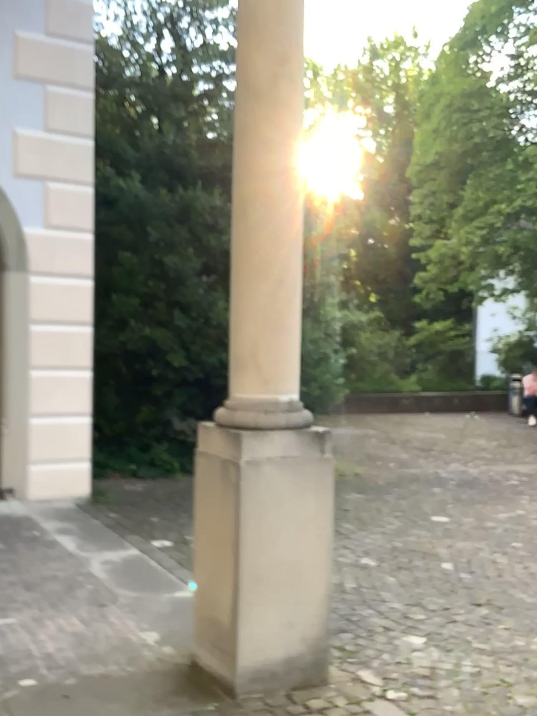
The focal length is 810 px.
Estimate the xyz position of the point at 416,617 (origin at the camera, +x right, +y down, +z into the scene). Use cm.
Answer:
(73, 129, 402)

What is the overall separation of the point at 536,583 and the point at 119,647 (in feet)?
8.65

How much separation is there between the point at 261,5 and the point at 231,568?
2.10m

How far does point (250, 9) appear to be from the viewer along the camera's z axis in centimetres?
307

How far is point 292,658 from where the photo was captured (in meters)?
3.09

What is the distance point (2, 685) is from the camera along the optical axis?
2.90 metres

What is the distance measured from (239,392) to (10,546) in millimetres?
2285

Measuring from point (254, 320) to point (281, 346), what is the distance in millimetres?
143

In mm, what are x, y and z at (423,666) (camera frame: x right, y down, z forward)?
(649, 1292, 3376)

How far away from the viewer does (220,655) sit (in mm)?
3022

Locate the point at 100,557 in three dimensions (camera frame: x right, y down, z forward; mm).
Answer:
(-952, 1132, 4564)

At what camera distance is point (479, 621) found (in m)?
4.04

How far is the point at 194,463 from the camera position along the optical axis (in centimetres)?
314

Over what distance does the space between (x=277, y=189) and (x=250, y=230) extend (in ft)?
0.60

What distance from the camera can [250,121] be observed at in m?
3.04

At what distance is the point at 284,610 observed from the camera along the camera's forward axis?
3052 mm

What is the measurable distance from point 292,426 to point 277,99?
1218 mm

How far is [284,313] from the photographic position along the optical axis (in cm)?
307
